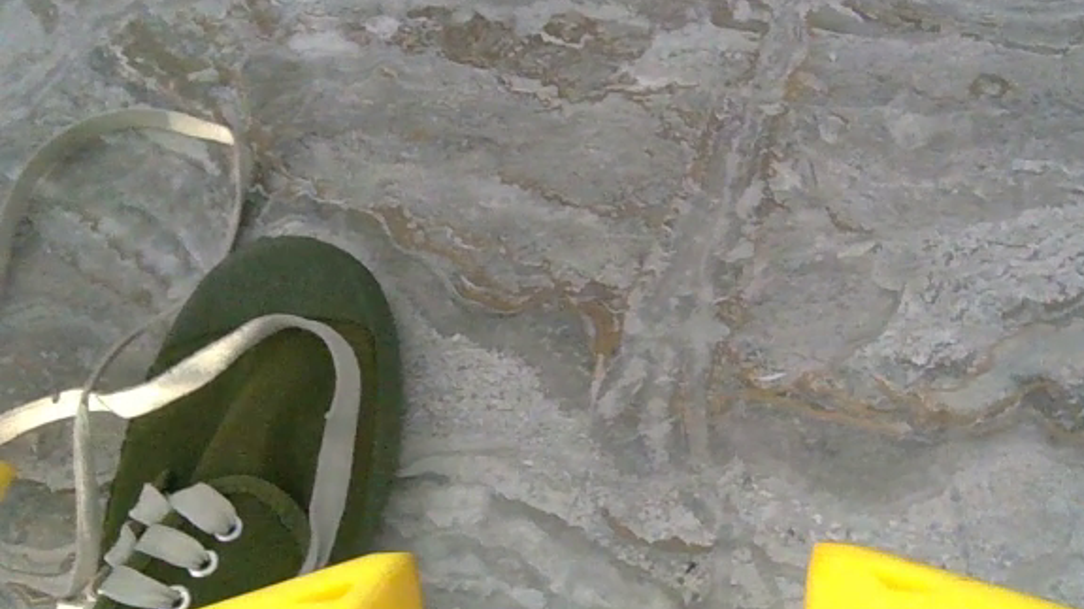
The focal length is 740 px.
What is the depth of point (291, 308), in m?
0.264
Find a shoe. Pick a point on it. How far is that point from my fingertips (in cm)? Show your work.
Where the fingertips would meet: at (614, 585), depth ≈ 9.3 cm
Shoe: at (257, 460), depth ≈ 23.5 cm
Forward = object depth - fingertip depth = 23.5 - 9.3 = 14.2 cm
Right of the fingertips ≈ -11.3 cm
Down from the fingertips ≈ 1.4 cm
Total distance = sqrt(forward^2 + right^2 + down^2) = sqrt(14.2^2 + (-11.3)^2 + 1.4^2) = 18.2 cm
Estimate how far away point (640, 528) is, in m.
0.258
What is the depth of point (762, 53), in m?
0.309
